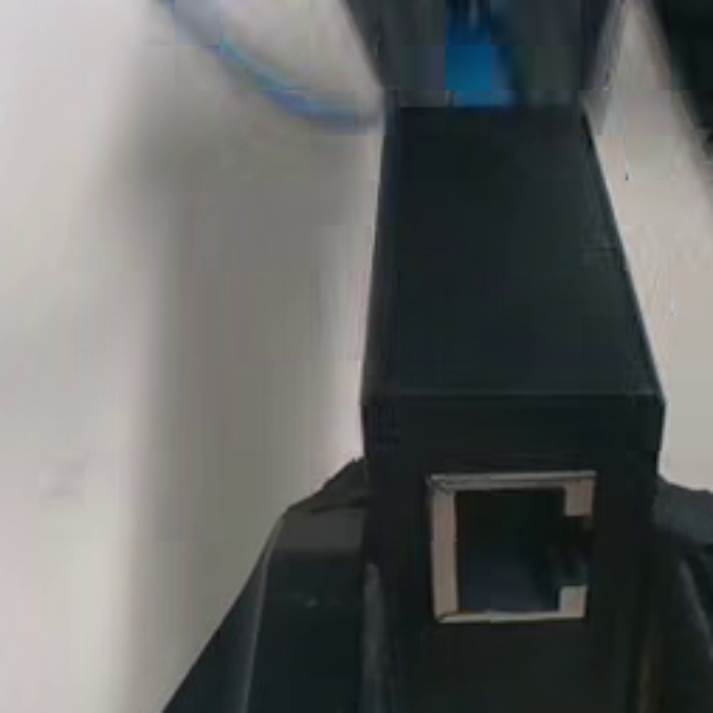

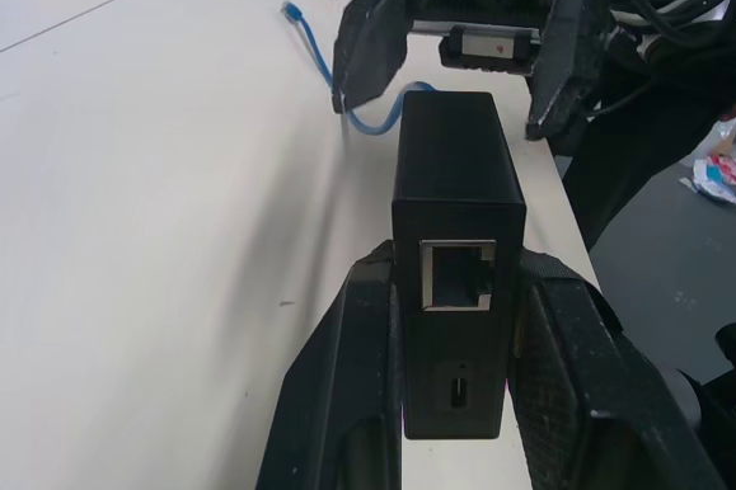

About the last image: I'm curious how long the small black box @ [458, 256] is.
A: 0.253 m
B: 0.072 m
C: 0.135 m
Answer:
B: 0.072 m
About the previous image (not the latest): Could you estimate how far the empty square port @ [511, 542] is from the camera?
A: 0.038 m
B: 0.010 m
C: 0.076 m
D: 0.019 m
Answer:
C: 0.076 m
